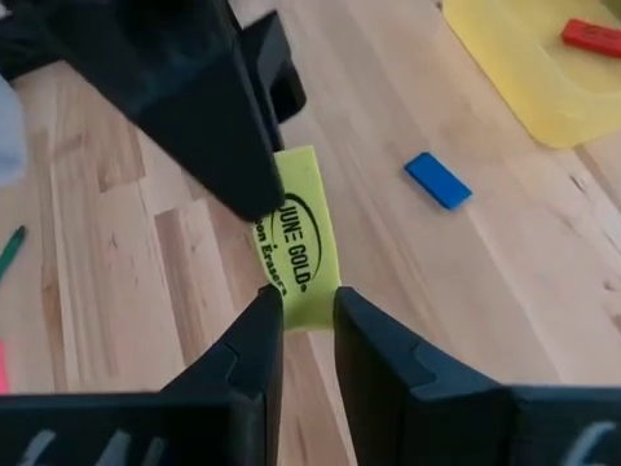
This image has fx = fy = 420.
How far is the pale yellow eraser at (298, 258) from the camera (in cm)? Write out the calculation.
Physical size ≈ 5.0 cm
Edge pixels: (275, 155), (314, 329)
Apparent size = sqrt((314 - 275)^2 + (329 - 155)^2) = 178 px
Depth = focal length * physical size / apparent size = 420 * 5.0 / 178 = 11.8 cm
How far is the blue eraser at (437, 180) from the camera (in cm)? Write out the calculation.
Physical size ≈ 5.0 cm
Edge pixels: (414, 156), (461, 204)
Apparent size = sqrt((461 - 414)^2 + (204 - 156)^2) = 67 px
Depth = focal length * physical size / apparent size = 420 * 5.0 / 67 = 31.3 cm
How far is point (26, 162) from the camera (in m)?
0.394
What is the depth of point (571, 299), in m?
0.264
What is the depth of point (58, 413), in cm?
3.4
